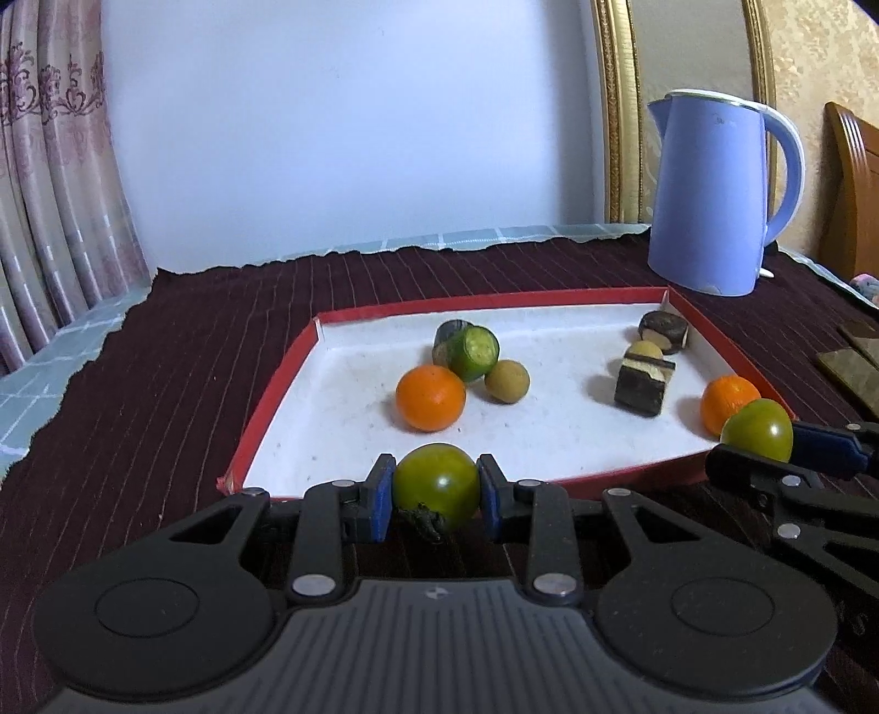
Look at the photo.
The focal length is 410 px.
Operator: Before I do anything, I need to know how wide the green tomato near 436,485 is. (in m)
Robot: 0.031 m
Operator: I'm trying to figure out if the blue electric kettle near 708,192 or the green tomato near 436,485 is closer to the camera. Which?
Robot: The green tomato
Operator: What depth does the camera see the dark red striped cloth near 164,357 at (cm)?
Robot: 38.5 cm
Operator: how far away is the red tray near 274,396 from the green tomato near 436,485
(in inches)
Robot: 6.6 in
